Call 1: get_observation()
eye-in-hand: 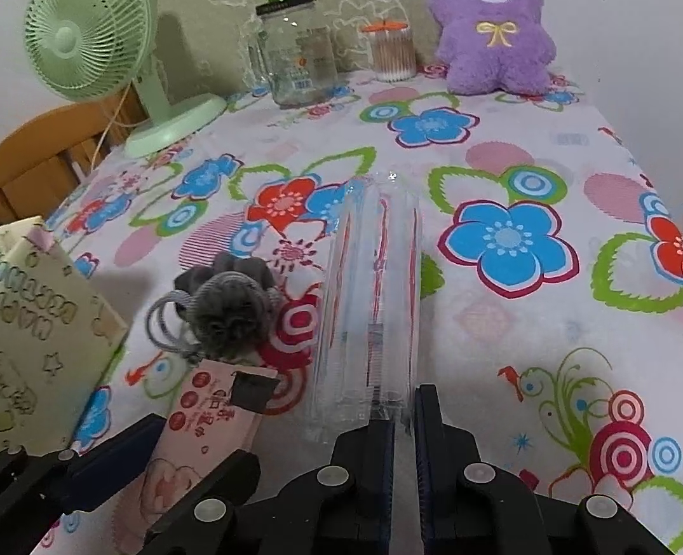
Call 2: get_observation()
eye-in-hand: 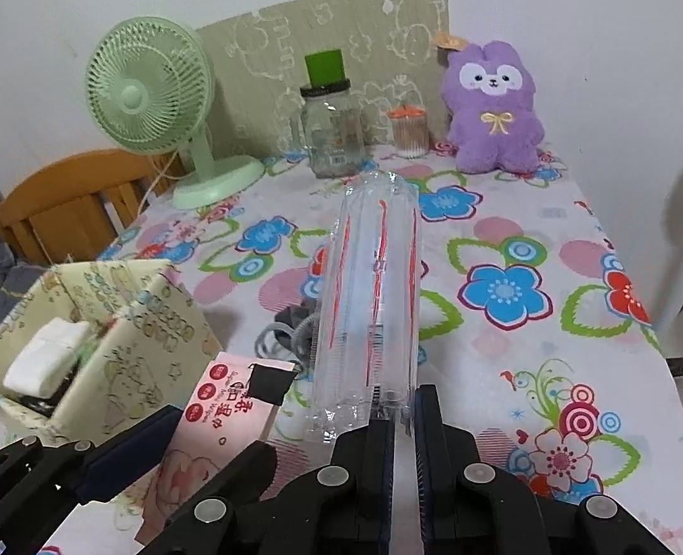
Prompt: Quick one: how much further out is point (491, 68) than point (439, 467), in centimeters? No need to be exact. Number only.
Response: 40

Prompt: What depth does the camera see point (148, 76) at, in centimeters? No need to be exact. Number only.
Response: 43

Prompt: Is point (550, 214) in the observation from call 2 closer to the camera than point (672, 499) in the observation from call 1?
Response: no

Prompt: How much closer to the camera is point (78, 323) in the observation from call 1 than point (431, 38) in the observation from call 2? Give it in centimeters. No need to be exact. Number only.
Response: 34

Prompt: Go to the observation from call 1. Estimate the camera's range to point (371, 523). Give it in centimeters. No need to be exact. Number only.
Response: 7

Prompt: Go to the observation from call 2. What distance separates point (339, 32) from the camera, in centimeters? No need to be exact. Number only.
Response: 56

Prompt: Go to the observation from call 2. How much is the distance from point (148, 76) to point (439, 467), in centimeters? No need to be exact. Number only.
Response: 55

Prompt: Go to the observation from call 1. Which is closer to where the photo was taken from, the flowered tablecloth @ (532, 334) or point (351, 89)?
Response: flowered tablecloth @ (532, 334)

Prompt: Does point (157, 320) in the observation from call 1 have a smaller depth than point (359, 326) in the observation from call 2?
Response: no

